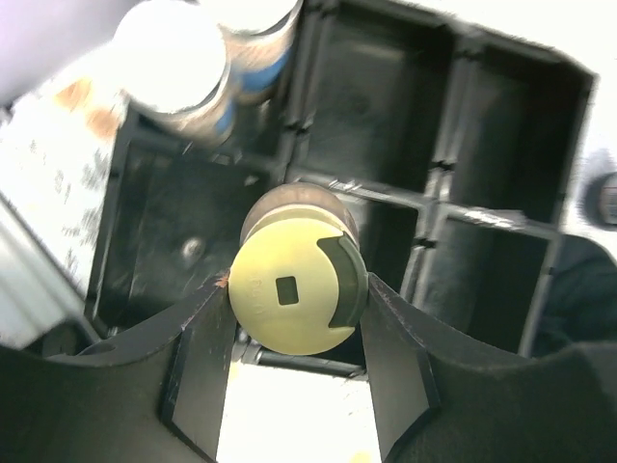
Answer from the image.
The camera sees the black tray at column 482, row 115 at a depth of 38.1 centimeters.
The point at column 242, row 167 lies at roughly 27.4 centimeters from the camera.
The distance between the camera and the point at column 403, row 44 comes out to 35.9 centimeters.
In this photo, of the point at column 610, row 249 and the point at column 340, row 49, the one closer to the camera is the point at column 340, row 49.
